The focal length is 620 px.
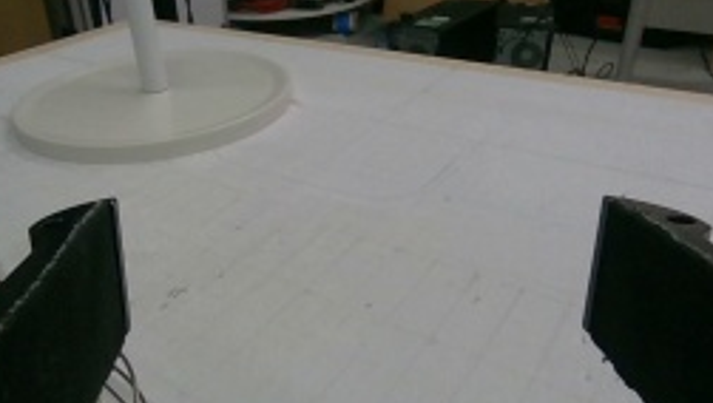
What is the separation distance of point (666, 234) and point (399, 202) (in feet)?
0.796

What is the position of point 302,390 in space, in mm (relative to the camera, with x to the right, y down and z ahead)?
(-20, 67, 218)

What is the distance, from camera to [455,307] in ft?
0.845

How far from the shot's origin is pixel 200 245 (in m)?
0.296

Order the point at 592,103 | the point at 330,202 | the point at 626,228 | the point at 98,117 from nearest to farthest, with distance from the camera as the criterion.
1. the point at 626,228
2. the point at 330,202
3. the point at 98,117
4. the point at 592,103

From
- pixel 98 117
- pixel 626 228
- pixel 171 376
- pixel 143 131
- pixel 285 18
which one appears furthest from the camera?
pixel 285 18

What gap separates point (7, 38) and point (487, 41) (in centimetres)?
153.1

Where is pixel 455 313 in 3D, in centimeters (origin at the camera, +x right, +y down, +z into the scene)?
(3.9, 4.6, 25.5)

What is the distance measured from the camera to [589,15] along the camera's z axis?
2728 mm

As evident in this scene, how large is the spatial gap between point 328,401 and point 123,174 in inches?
8.56

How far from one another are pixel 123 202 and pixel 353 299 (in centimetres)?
15.3

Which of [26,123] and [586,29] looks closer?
[26,123]

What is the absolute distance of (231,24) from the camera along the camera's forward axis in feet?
9.913

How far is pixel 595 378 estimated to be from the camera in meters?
0.225

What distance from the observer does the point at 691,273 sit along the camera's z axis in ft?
0.277

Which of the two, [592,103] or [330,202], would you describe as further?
[592,103]

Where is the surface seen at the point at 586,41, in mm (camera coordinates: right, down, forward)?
(974, -688, 2761)

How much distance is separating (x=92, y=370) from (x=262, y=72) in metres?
0.423

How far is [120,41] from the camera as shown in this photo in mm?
630

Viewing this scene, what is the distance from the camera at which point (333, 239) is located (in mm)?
301

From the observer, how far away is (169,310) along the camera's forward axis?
0.834ft

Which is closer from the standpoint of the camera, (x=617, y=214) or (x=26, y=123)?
(x=617, y=214)

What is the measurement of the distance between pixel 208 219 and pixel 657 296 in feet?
0.839
